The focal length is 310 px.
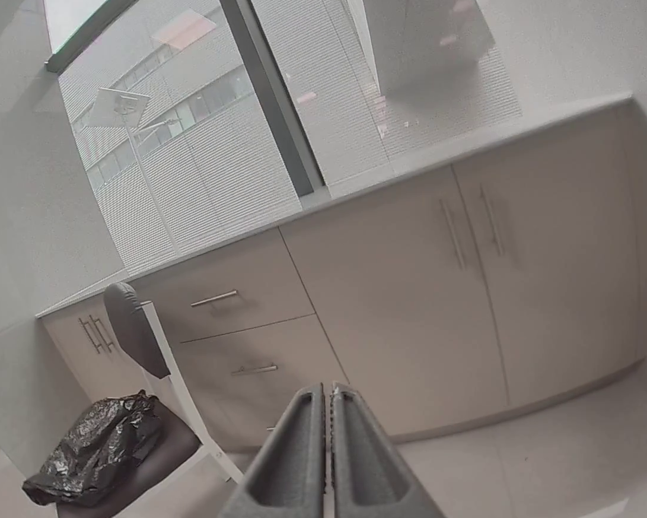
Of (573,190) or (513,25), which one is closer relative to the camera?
(573,190)

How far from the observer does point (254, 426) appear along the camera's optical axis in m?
0.906

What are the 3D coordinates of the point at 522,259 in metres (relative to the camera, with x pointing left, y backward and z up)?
(-0.399, -0.554, -0.009)

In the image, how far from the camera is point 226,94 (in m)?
1.014

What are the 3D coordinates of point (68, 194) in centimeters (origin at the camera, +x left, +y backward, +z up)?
(128.7, -124.0, 29.1)

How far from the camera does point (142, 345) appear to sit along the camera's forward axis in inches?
21.50

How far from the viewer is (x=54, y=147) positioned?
1.179 meters

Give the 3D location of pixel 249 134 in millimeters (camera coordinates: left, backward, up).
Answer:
(272, -1053, 452)

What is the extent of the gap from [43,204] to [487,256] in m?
1.744

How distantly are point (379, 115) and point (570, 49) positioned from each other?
25.89 inches

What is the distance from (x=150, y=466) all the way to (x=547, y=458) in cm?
93.4

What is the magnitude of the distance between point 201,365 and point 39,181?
47.82 inches

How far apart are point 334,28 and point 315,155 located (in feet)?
1.494

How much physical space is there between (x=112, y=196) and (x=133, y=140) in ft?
1.122

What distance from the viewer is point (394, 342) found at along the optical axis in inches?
26.82

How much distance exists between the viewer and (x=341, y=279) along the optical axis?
2.144ft

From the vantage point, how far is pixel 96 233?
1.373m

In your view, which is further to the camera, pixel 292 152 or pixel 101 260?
pixel 101 260

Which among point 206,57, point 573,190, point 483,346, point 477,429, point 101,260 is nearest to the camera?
point 573,190

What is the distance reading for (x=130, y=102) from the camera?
111.6 cm

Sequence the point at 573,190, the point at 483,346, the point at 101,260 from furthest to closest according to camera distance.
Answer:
the point at 101,260 → the point at 483,346 → the point at 573,190

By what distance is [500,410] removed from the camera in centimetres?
69.7

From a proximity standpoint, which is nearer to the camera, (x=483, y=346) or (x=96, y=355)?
(x=483, y=346)
